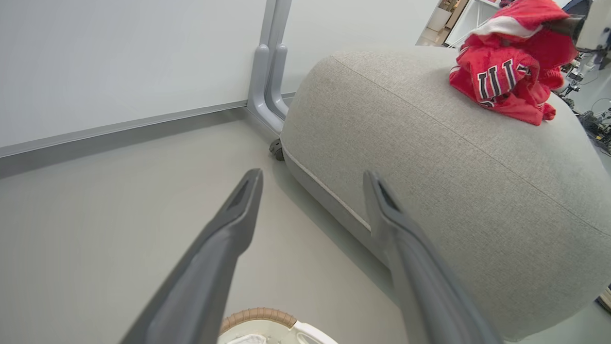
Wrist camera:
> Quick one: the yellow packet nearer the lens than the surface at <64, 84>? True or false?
not found
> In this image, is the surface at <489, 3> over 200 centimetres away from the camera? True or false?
true
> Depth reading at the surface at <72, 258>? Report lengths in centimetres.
38.1
